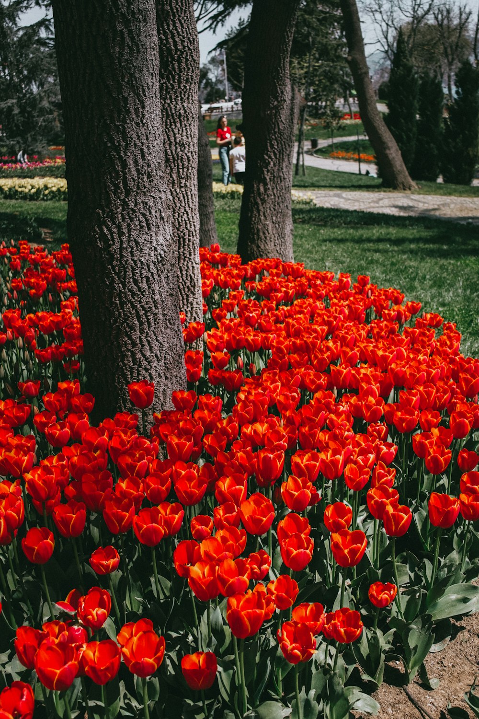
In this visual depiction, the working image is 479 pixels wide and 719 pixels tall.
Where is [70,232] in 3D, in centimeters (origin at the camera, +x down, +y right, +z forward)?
(-57, -76, 277)

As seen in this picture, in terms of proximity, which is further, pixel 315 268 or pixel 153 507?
pixel 315 268

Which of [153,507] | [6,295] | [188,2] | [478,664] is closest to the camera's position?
[153,507]

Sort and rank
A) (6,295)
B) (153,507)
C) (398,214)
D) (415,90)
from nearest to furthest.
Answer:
(153,507)
(6,295)
(398,214)
(415,90)

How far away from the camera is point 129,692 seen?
1731 millimetres

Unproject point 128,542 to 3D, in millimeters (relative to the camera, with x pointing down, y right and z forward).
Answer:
(630, -382, 2125)

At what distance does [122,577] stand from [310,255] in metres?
7.96

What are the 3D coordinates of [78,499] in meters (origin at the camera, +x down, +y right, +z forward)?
(0.43, -0.50, 1.92)

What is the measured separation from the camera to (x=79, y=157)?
261 cm

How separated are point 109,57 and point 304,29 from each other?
22.0 m

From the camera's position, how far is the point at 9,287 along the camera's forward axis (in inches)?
208

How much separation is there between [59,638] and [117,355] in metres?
1.69

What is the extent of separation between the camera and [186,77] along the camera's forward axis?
4008 millimetres

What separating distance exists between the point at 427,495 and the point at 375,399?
1.48ft

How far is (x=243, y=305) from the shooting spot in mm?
3975

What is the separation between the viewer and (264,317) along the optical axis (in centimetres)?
352

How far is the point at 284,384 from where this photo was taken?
2.63 m

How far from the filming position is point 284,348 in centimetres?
307

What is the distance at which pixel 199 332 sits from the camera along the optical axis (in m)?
3.42

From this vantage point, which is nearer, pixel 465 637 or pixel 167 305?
pixel 465 637

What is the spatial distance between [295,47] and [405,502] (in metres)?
24.4

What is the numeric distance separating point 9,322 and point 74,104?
1.48m

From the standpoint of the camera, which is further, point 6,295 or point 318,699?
point 6,295
